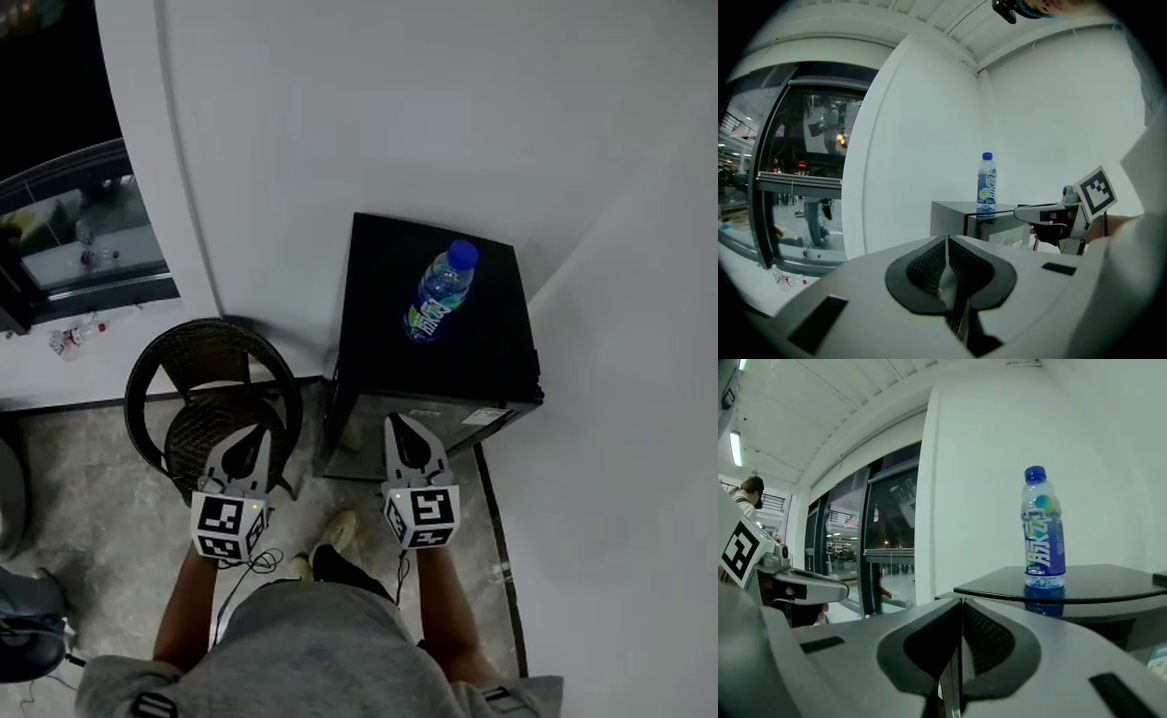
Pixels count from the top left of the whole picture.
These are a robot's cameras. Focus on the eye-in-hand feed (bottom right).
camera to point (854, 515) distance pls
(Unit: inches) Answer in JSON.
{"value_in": 62.4}
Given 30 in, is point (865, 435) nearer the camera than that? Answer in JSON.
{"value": false}
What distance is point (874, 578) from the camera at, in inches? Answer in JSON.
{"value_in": 54.2}
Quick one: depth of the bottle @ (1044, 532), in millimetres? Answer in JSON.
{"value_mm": 162}
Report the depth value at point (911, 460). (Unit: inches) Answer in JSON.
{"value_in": 45.3}
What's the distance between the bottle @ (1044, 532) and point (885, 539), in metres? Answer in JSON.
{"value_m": 1.291}
